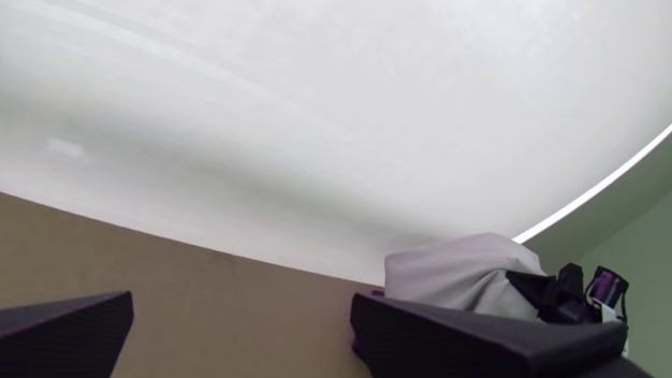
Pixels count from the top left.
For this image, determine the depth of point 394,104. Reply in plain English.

From the viewpoint of this photo, point 394,104 is 46.7 centimeters away.

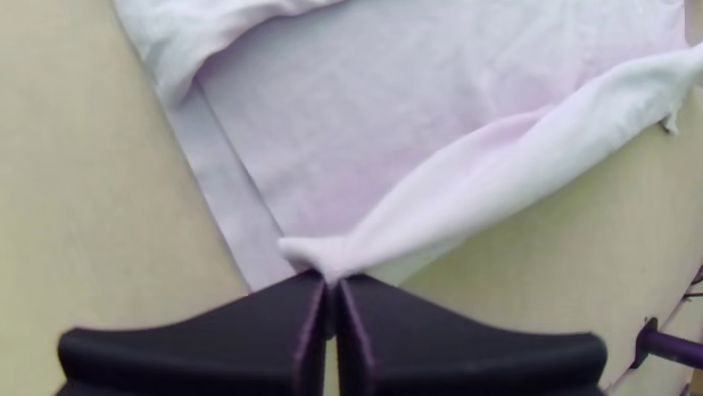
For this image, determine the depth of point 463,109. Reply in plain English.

From the viewpoint of this photo, point 463,109 is 23.9 centimeters away.

